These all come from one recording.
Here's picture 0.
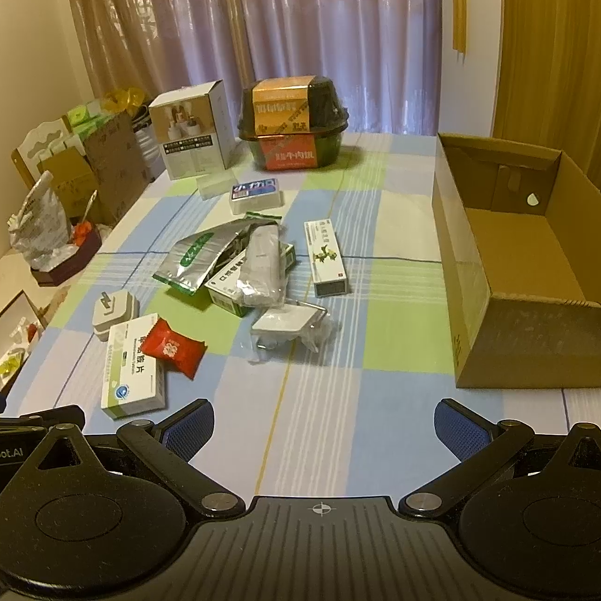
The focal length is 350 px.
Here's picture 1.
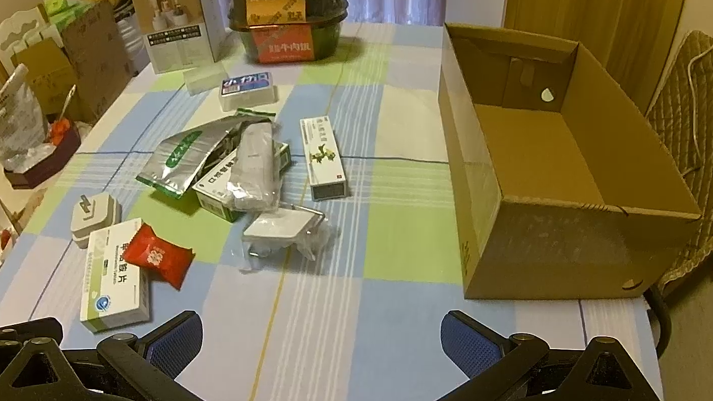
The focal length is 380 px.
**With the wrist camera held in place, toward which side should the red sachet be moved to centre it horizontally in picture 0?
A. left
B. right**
B.

